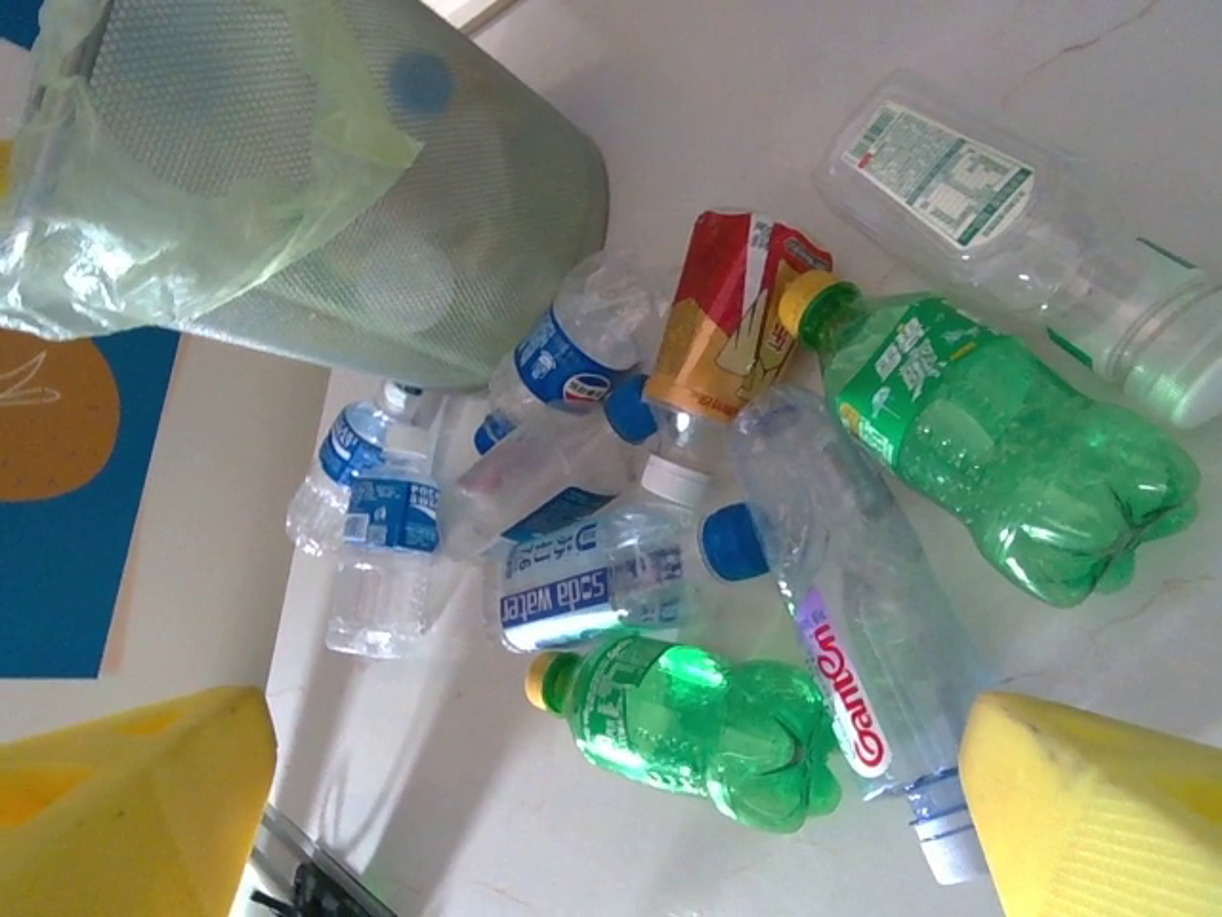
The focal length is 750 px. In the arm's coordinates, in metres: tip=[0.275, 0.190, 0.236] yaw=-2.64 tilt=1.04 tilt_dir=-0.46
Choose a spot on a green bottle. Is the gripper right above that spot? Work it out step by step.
Green bottle: at (673, 717)
Where the gripper would land: (1088, 717)
Gap right in the image: about -0.134 m
Gap up in the image: about -0.001 m
Image right, in the arm's axes = (cos(yaw), sin(yaw)) = (cos(-2.64), sin(-2.64)) = (-0.877, -0.481)
Image up, in the arm's axes = (-sin(yaw), cos(yaw)) = (0.481, -0.877)
Move = gap right * image right + gap up * image up = -0.134 * (-0.877, -0.481) + (-0.001) * (0.481, -0.877) = (0.117, 0.065) m
Goal = tip + move = (0.275, 0.190) + (0.117, 0.065) = (0.392, 0.255) m
Distance to move = sqrt(0.117^2 + 0.065^2) = 0.134 m
Lined up (within 0.02 m)? 0.134 >= 0.02, so no
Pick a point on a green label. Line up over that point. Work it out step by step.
Green label: at (881, 402)
Where the gripper would land: (1088, 717)
Gap right in the image: about -0.032 m
Gap up in the image: about 0.103 m
Image right, in the arm's axes = (cos(yaw), sin(yaw)) = (cos(-2.64), sin(-2.64)) = (-0.877, -0.481)
Image up, in the arm's axes = (-sin(yaw), cos(yaw)) = (0.481, -0.877)
Move = gap right * image right + gap up * image up = -0.032 * (-0.877, -0.481) + 0.103 * (0.481, -0.877) = (0.078, -0.075) m
Goal = tip + move = (0.275, 0.190) + (0.078, -0.075) = (0.353, 0.115) m
Distance to move = sqrt(0.078^2 + (-0.075)^2) = 0.108 m
Lined up already (within 0.02 m)? 0.108 >= 0.02, so no
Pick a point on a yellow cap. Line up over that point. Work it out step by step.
Yellow cap: at (804, 287)
Where the gripper would land: (1088, 717)
Gap right in the image: about -0.066 m
Gap up in the image: about 0.169 m
Image right, in the arm's axes = (cos(yaw), sin(yaw)) = (cos(-2.64), sin(-2.64)) = (-0.877, -0.481)
Image up, in the arm's axes = (-sin(yaw), cos(yaw)) = (0.481, -0.877)
Move = gap right * image right + gap up * image up = -0.066 * (-0.877, -0.481) + 0.169 * (0.481, -0.877) = (0.139, -0.116) m
Goal = tip + move = (0.275, 0.190) + (0.139, -0.116) = (0.414, 0.074) m
Distance to move = sqrt(0.139^2 + (-0.116)^2) = 0.181 m
Lined up already (within 0.02 m)? 0.181 >= 0.02, so no
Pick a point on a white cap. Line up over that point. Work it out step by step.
White cap: at (669, 478)
Where the gripper would land: (1088, 717)
Gap right in the image: about -0.144 m
Gap up in the image: about 0.103 m
Image right, in the arm's axes = (cos(yaw), sin(yaw)) = (cos(-2.64), sin(-2.64)) = (-0.877, -0.481)
Image up, in the arm's axes = (-sin(yaw), cos(yaw)) = (0.481, -0.877)
Move = gap right * image right + gap up * image up = -0.144 * (-0.877, -0.481) + 0.103 * (0.481, -0.877) = (0.176, -0.021) m
Goal = tip + move = (0.275, 0.190) + (0.176, -0.021) = (0.451, 0.169) m
Distance to move = sqrt(0.176^2 + (-0.021)^2) = 0.177 m
Lined up already (within 0.02 m)? 0.177 >= 0.02, so no
